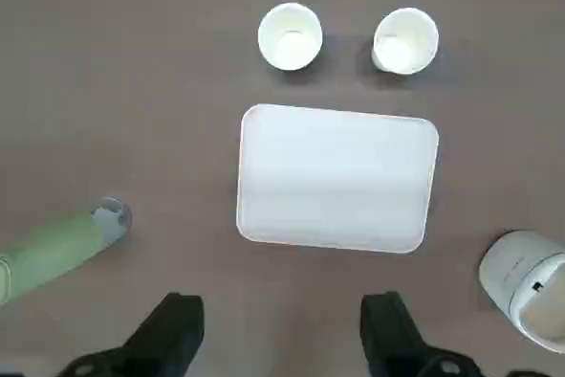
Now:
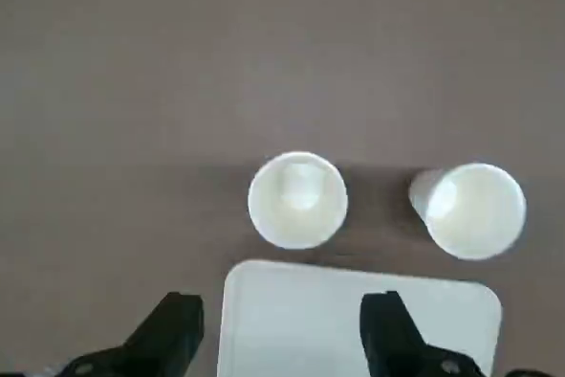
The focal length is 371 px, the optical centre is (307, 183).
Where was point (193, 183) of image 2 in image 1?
[218, 49]
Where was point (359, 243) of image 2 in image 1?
[338, 91]
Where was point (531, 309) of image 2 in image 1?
[462, 139]
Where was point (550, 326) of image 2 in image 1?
[476, 152]
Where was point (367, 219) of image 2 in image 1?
[344, 73]
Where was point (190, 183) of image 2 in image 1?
[216, 49]
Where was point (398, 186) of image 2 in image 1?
[365, 48]
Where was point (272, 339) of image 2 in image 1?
[278, 163]
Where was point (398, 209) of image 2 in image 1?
[365, 65]
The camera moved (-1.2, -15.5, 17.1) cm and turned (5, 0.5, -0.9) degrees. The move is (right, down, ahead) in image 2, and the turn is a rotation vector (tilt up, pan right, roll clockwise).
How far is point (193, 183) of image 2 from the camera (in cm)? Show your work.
In image 1: (218, 49)
Lens distortion: small
Without the rotation = (218, 49) rotated by (-5, -0.5, 0.9) degrees = (219, 83)
Disparity in y = 83 − 183 = -100 px
Pixels from centre = 83 − 183 = -100 px
Depth = (focal length × move down − pixels from centre × move ahead) ÷ disparity = (371 × (-15.5) − (-100) × 17.1) ÷ (-100) = (-5750.5 − (-1710)) ÷ (-100) = -4040.5 ÷ (-100) = 40.4 cm
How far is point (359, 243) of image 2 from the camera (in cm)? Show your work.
In image 1: (338, 91)
Lens distortion: small
Without the rotation = (338, 91) rotated by (-5, -0.5, 0.9) degrees = (335, 125)
Disparity in y = 125 − 243 = -118 px
Pixels from centre = 125 − 183 = -58 px
Depth = (focal length × move down − pixels from centre × move ahead) ÷ disparity = (371 × (-15.5) − (-58) × 17.1) ÷ (-118) = (-5750.5 − (-991.8)) ÷ (-118) = -4758.7 ÷ (-118) = 40.3 cm
